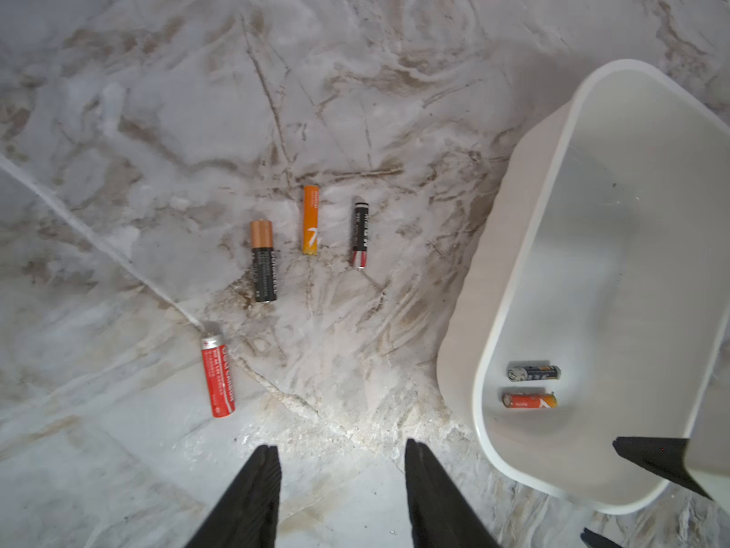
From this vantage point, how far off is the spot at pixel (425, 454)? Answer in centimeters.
8.7
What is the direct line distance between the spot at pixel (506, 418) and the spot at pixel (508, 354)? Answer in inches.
1.8
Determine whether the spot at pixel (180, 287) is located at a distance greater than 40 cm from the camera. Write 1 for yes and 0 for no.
0
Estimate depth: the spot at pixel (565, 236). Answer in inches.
10.4
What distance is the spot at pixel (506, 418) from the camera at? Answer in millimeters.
246
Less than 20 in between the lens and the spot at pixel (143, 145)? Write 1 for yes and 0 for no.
1
